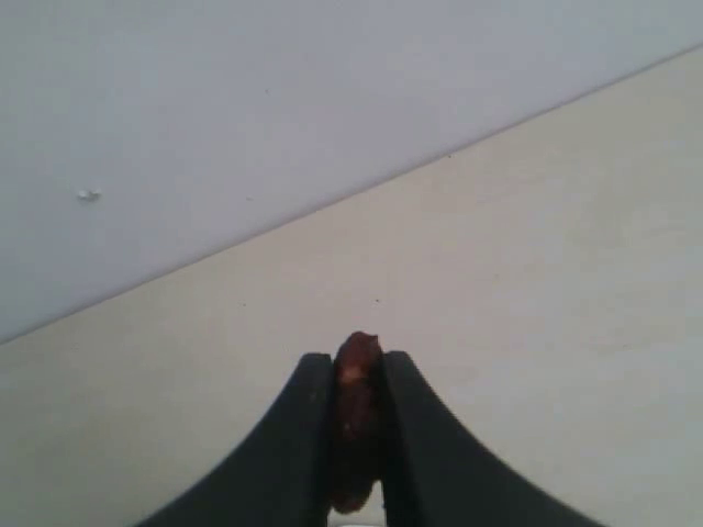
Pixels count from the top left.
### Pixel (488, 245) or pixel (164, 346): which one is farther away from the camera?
pixel (164, 346)

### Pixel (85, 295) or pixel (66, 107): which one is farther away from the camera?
pixel (85, 295)

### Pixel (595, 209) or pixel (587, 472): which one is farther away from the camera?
pixel (595, 209)

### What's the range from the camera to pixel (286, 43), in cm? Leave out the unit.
30.4

